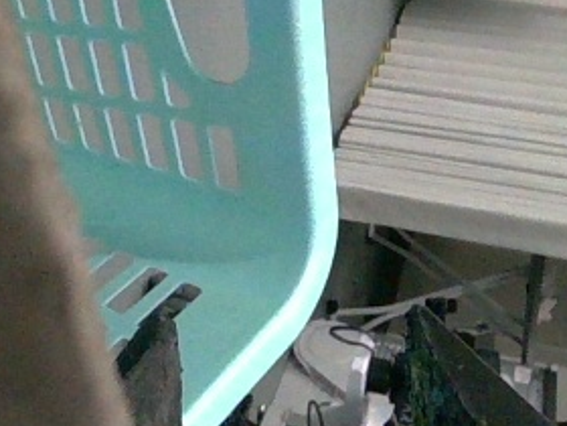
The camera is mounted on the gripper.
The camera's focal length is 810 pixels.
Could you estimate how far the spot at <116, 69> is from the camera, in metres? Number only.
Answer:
0.277
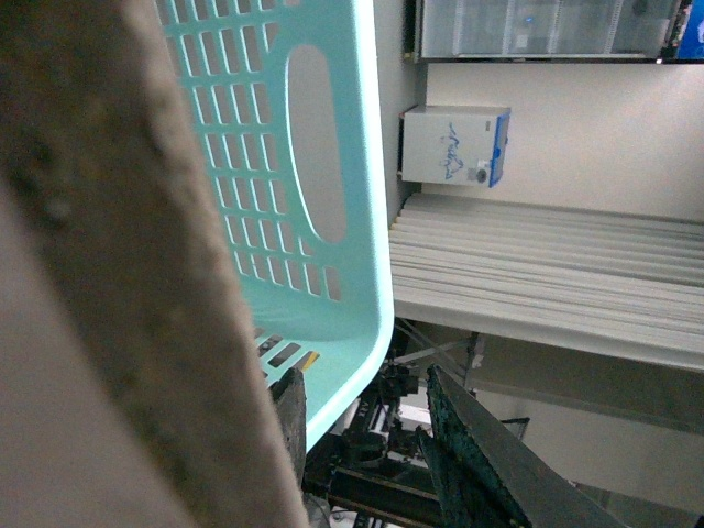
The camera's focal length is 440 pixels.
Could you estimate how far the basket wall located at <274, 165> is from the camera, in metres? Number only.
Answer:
0.261
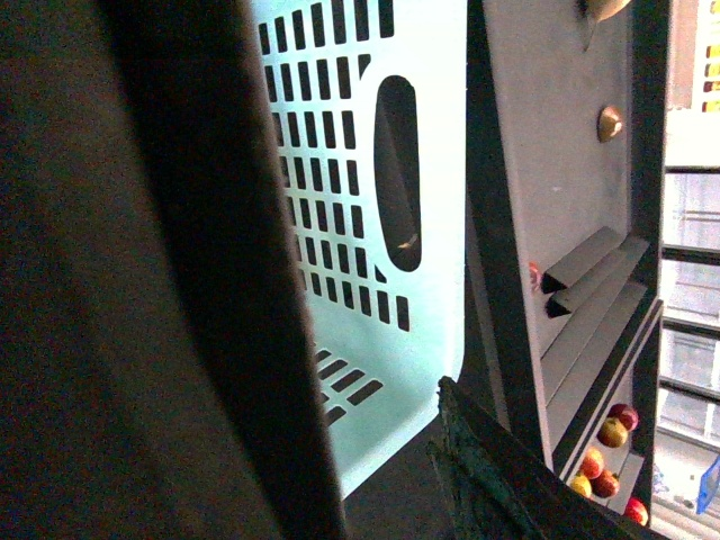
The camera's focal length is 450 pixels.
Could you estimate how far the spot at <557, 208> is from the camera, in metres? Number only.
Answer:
0.853
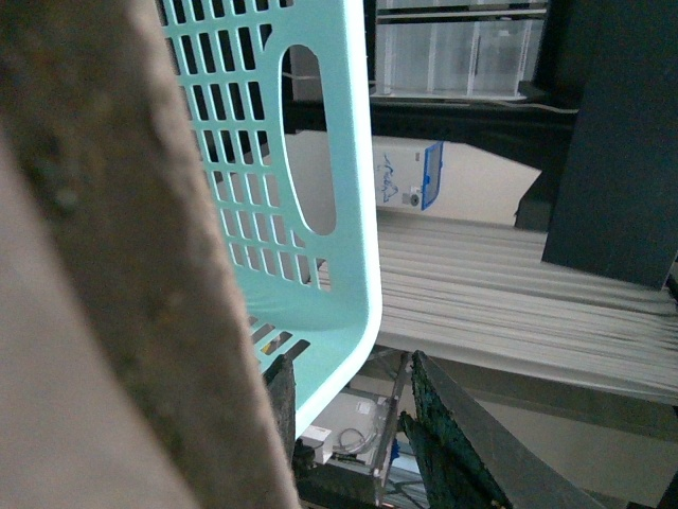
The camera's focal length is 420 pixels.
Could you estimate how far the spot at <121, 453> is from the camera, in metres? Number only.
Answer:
0.046
